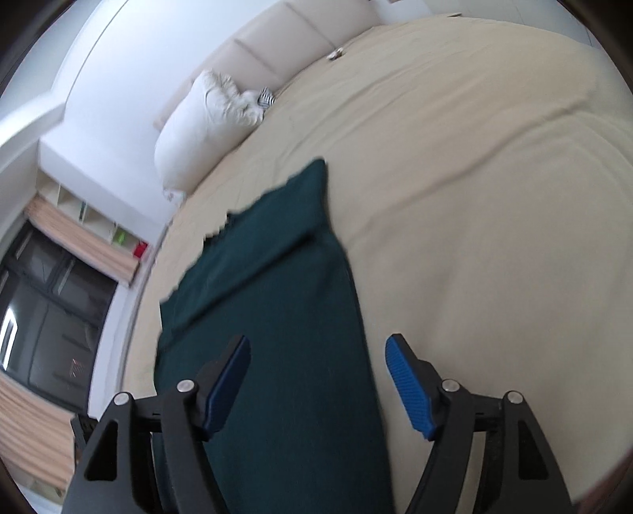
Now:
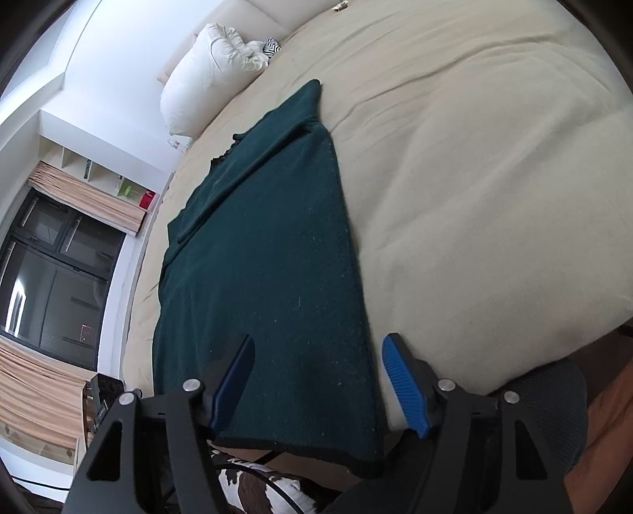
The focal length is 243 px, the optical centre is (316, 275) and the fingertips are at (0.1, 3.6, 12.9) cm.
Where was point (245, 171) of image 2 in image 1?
[243, 275]
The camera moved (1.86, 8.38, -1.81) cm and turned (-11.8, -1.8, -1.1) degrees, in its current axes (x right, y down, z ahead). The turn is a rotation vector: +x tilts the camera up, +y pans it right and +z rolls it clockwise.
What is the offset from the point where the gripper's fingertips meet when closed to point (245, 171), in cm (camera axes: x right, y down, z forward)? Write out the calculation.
In image 1: (243, 275)
Lens distortion: too large to triangulate
Depth ≈ 30.2 cm
Right of the camera ≈ -9.9 cm
Down from the camera ≈ -14.4 cm
From the fingertips = (right, down, depth) − fingertips = (-9.9, -14.4, 30.2) − (0.1, 3.6, 12.9) = (-10.0, -18.0, 17.3) cm
Between the fingers? no
